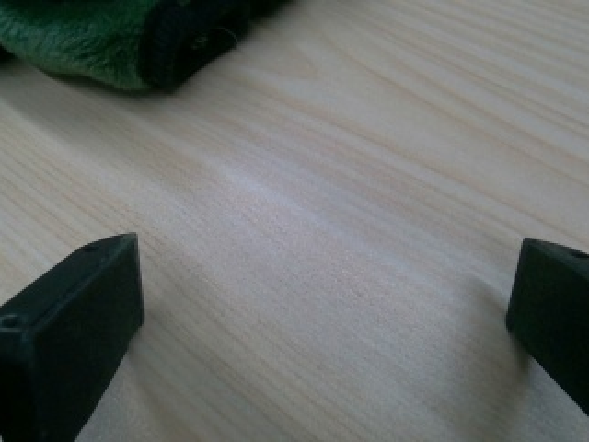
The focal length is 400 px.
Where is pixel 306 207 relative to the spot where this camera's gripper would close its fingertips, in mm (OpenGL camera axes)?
(-3, 10, -1)

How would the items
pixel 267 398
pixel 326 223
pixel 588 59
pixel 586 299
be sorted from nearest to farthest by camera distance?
pixel 586 299, pixel 267 398, pixel 326 223, pixel 588 59

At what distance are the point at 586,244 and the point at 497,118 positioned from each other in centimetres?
4.6

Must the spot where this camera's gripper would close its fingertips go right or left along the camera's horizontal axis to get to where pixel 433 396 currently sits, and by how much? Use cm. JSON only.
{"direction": "right", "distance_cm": 2.6}

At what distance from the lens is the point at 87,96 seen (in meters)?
0.13

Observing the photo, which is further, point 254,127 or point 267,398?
point 254,127

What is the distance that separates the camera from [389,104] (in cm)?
13.2

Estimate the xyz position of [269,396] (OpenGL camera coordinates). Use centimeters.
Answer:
(-0.6, -4.0, -9.0)

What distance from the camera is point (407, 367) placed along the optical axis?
0.309 feet

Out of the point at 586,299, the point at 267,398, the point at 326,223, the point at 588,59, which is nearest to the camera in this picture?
the point at 586,299

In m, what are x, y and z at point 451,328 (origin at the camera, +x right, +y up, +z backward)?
(0.038, -0.026, -0.099)

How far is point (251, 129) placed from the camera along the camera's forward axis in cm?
12.5

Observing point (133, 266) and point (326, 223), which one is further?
point (326, 223)

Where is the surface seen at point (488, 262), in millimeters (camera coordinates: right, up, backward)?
(51, -11, -107)

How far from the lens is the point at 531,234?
0.365ft

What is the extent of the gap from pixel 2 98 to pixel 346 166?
4.54 inches

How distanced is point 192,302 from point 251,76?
8.0cm

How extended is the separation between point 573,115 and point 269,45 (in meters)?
0.10

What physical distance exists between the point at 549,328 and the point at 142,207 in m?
0.10

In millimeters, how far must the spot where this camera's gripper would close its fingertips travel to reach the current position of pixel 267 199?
19

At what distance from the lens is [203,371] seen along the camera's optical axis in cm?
9.3

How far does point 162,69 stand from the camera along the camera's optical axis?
12.0cm

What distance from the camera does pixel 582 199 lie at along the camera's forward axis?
4.61 inches

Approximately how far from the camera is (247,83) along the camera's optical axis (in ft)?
0.44

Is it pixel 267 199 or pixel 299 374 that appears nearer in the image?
pixel 299 374

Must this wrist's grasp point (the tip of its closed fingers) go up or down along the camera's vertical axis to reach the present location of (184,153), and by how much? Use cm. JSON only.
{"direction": "up", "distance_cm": 2.7}

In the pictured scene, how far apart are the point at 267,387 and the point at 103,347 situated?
39 mm
